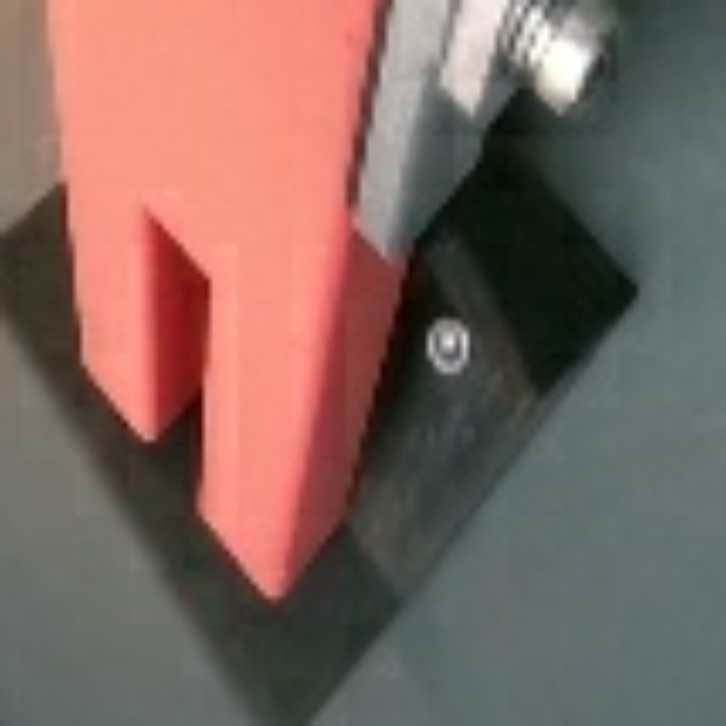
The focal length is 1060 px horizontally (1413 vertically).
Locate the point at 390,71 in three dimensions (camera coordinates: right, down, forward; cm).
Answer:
(0.3, -2.4, 11.5)

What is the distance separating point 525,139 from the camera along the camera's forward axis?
241 mm

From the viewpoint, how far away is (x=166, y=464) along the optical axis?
260 millimetres

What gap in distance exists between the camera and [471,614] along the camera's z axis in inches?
10.39

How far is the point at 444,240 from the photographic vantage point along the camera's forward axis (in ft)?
0.61

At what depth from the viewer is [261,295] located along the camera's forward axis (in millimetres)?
168

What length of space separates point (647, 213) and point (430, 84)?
0.13m

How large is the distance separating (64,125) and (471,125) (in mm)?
93

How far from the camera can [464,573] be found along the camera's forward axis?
0.26 metres

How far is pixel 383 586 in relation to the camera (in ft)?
0.86

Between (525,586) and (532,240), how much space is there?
7.1 cm

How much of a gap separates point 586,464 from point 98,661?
153 millimetres

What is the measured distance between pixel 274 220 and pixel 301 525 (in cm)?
7.8

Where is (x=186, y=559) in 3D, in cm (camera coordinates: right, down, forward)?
(-4.2, 3.5, 25.4)

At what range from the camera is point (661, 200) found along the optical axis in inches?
9.12

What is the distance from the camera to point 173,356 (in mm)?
235

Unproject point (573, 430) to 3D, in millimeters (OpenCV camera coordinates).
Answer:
(45, 10, 247)
